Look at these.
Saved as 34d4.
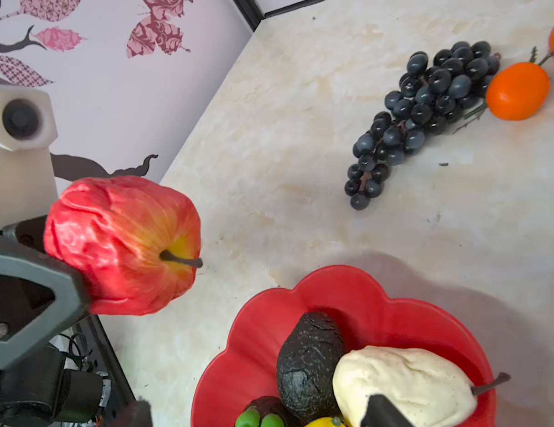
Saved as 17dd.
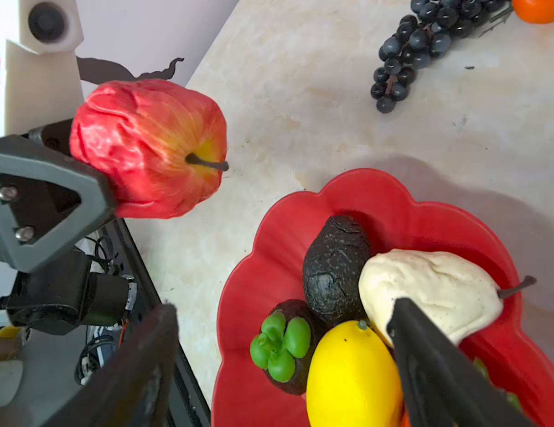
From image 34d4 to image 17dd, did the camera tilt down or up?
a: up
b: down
b

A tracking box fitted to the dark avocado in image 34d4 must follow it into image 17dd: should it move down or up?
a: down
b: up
b

